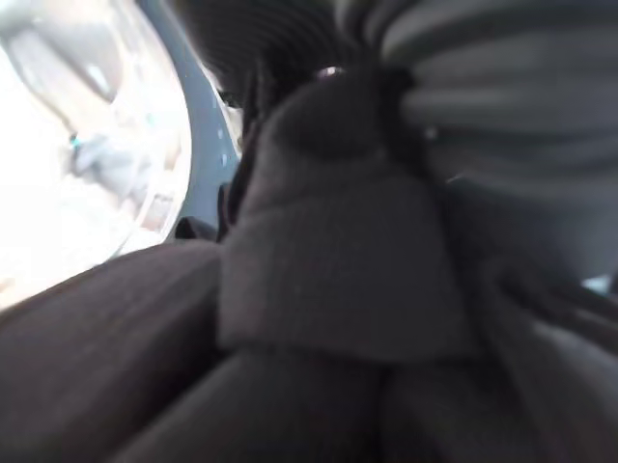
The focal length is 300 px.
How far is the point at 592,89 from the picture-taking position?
0.046 m

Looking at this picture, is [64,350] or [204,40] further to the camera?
[204,40]

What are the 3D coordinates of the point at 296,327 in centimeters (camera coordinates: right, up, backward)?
(-0.3, -1.2, -4.5)

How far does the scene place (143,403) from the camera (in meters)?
0.044

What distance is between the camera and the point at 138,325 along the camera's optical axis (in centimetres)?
5.1

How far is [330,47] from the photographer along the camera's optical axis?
0.246ft

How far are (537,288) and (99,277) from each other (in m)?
0.083

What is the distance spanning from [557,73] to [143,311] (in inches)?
3.06

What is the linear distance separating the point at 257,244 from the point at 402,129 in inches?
1.47

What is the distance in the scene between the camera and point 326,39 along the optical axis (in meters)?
0.074

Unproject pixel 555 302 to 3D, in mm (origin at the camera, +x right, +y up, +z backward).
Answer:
(40, -9, -51)

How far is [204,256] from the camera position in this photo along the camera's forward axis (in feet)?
0.206

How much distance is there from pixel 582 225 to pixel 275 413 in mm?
64

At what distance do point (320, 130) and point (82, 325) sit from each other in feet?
0.182

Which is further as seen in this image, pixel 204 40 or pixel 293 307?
pixel 204 40

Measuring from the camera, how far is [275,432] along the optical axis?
38 millimetres

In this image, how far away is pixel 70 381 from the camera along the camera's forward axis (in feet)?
0.147

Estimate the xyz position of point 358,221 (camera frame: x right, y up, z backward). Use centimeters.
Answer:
(0.8, 0.5, -5.3)

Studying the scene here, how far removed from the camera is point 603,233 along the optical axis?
0.058m

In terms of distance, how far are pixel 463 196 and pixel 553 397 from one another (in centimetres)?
3.7
